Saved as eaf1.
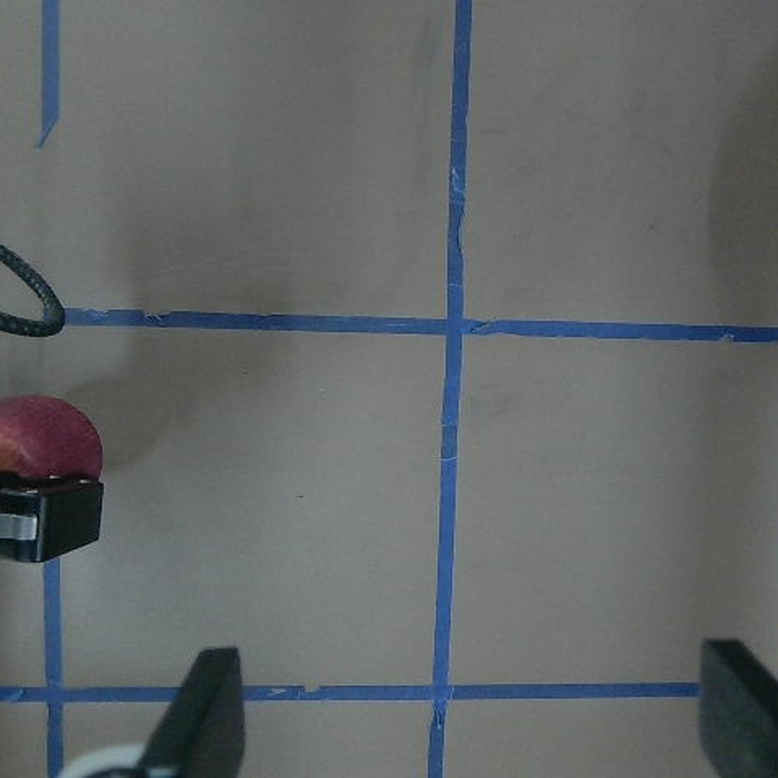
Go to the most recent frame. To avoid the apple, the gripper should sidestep right.
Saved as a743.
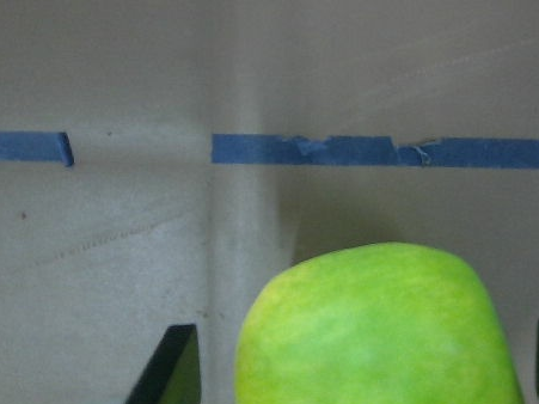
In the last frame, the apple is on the right.
